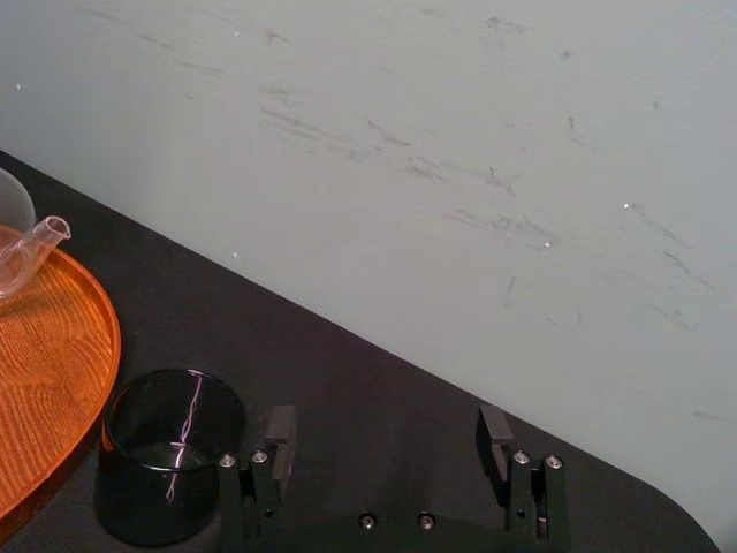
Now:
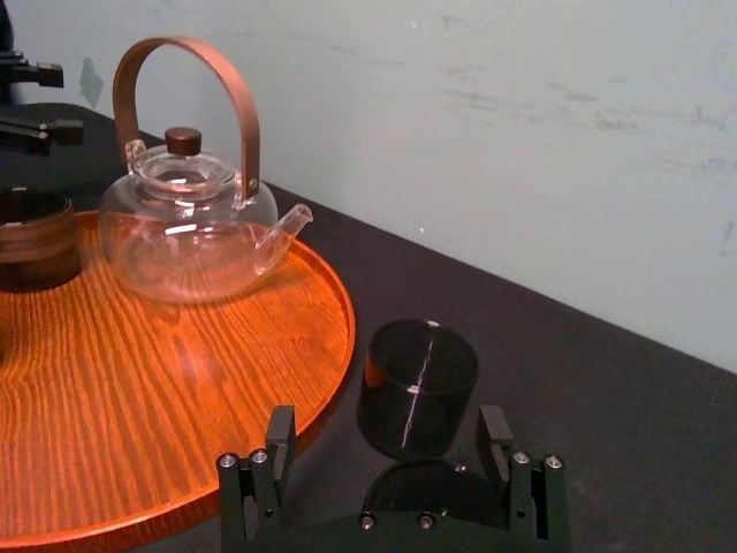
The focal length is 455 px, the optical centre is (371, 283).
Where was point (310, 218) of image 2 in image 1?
[67, 234]
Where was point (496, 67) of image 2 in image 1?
[317, 95]
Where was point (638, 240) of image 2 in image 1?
[440, 285]
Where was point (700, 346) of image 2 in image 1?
[488, 388]
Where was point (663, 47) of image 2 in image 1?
[466, 108]
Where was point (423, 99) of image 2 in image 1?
[241, 114]
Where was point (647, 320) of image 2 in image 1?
[446, 363]
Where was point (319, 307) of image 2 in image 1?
[80, 342]
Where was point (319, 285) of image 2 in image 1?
[88, 313]
